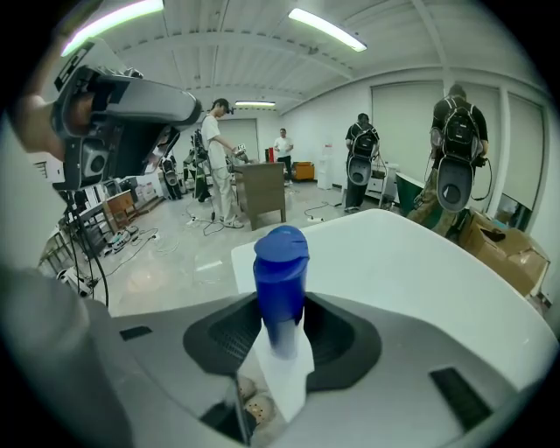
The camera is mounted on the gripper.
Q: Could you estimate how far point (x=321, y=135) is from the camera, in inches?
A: 142.4 in
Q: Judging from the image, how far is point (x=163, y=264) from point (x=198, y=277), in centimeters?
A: 56.5 cm
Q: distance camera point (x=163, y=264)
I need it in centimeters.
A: 112.7 cm
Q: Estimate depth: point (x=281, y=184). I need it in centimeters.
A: 158.8 cm
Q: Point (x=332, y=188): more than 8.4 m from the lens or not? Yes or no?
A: no
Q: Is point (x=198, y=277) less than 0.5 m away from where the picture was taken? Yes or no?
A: no
